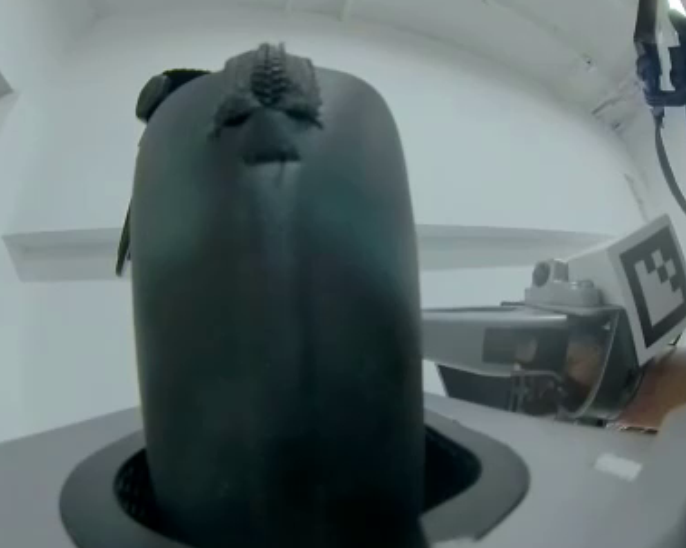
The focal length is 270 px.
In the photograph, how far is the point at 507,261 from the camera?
1.41 metres

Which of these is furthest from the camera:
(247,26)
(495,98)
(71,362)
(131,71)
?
(495,98)

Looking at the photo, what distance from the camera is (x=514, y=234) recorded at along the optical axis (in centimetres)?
140.6

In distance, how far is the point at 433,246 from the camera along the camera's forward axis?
50.91 inches

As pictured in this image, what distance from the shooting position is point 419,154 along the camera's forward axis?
1300mm

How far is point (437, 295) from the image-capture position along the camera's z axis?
3.996 ft

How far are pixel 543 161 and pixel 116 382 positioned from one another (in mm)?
2756

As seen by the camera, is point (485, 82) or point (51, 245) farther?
point (485, 82)

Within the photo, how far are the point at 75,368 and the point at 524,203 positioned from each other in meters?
2.31

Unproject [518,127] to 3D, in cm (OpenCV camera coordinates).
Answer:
(134.1, -106.9, 174.6)

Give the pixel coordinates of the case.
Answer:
(272, 349)

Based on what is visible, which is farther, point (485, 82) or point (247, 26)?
point (485, 82)

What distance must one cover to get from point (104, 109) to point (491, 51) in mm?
3007

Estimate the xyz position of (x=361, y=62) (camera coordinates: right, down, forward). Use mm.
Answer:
(146, -1298, 1425)

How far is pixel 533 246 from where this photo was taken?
4.988 ft

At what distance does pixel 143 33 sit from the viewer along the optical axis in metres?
1.05

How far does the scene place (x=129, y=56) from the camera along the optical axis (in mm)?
976

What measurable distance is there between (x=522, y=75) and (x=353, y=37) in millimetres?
1925
